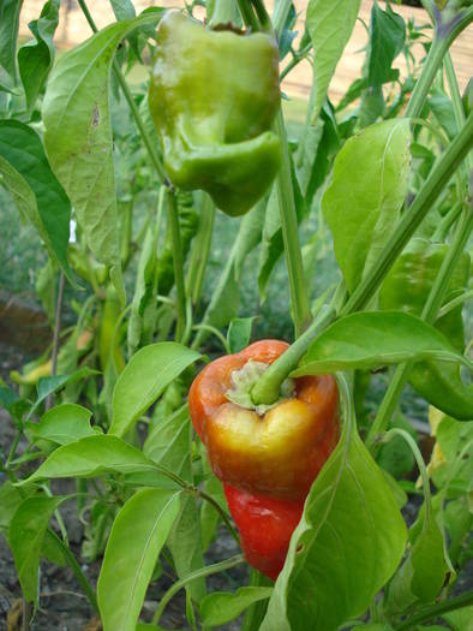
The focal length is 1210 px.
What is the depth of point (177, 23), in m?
0.467
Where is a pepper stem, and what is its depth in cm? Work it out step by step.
Pixel: (288, 361)
Endpoints: (255, 404), (331, 308)
Size in pixels = √((331 - 255)² + (404 - 308)²) = 122 px
Actual size ≈ 5.8 cm
Distance from the camera = focal length × actual size / size in pixels = 1210 × 5.8 / 122 = 57.5 cm
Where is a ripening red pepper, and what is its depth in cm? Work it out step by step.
Pixel: (265, 448)
Endpoints: (256, 343), (275, 576)
Size in pixels = √((275 - 256)² + (576 - 343)²) = 234 px
Actual size ≈ 11.3 cm
Distance from the camera = focal length × actual size / size in pixels = 1210 × 11.3 / 234 = 58.4 cm
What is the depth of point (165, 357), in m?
0.627
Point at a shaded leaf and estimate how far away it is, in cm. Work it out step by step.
Pixel: (340, 541)
Endpoints: (311, 625), (347, 387)
Size in pixels = √((347 - 311)² + (625 - 387)²) = 241 px
Actual size ≈ 11.5 cm
Distance from the camera = focal length × actual size / size in pixels = 1210 × 11.5 / 241 = 57.7 cm
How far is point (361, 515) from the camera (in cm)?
58.0
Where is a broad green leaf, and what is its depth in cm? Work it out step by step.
Pixel: (87, 135)
Endpoints: (87, 41), (99, 260)
Size in pixels = √((99 - 87)² + (260 - 41)²) = 219 px
Actual size ≈ 9.8 cm
Distance from the camera = focal length × actual size / size in pixels = 1210 × 9.8 / 219 = 54.1 cm
